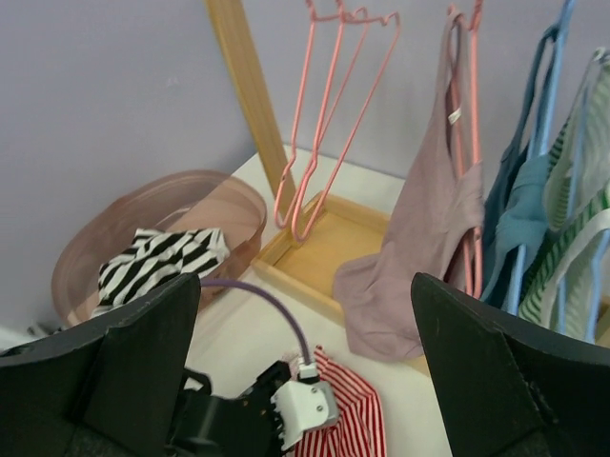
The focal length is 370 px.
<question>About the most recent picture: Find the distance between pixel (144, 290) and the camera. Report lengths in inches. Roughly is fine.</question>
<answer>28</answer>
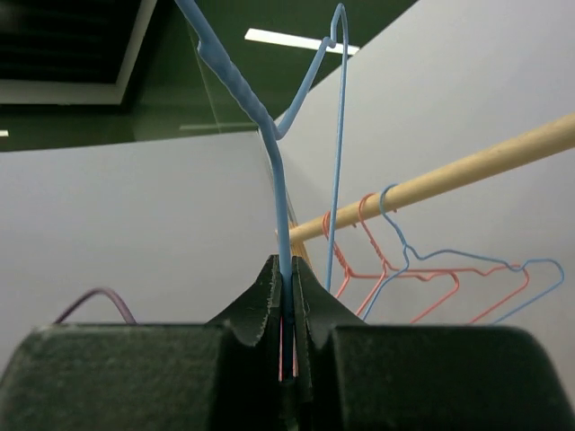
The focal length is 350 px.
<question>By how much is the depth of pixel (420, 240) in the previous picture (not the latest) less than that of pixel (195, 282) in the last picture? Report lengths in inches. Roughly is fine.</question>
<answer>13</answer>
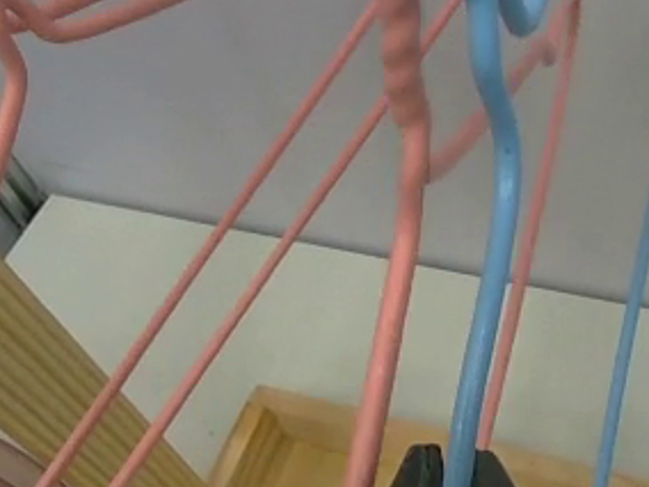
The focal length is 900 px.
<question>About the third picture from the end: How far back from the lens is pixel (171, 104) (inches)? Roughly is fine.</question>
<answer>34</answer>
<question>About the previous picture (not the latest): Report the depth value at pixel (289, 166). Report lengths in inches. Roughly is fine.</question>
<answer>41</answer>
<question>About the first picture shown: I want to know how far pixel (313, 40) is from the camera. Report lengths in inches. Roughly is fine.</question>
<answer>30</answer>
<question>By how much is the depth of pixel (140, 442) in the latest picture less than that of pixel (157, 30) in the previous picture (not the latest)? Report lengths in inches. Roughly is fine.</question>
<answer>91</answer>
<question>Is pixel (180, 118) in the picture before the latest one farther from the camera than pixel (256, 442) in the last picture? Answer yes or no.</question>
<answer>Yes</answer>
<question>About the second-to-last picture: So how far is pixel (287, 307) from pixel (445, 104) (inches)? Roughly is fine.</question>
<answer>27</answer>
